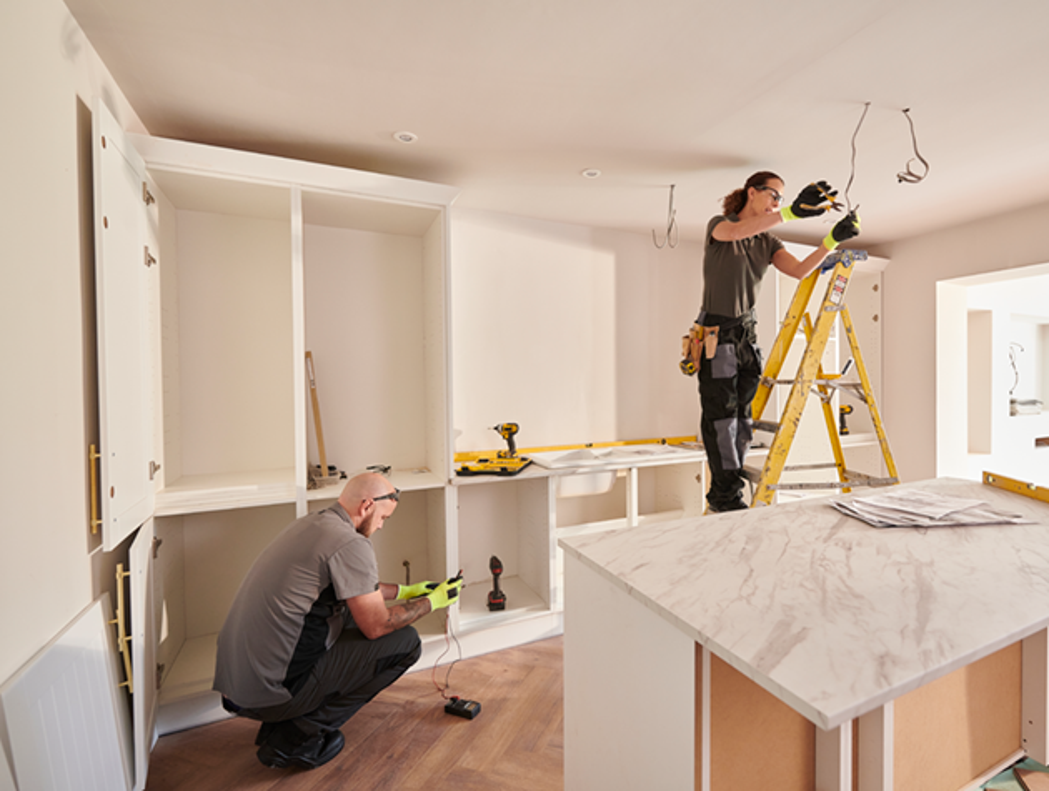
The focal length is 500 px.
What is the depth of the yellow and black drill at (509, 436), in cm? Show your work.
Opposite edges: (505, 422), (505, 457)
Real size ≈ 19.5 cm
Size in pixels = 457 - 422 = 35 px
Distance = focal length * real size / size in pixels = 500 * 19.5 / 35 = 278.6 cm
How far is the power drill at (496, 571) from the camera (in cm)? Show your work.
Opposite edges: (497, 556), (494, 611)
Real size ≈ 28.3 cm
Size in pixels = sqrt((497 - 494)^2 + (611 - 556)^2) = 55 px
Distance = focal length * real size / size in pixels = 500 * 28.3 / 55 = 257.3 cm
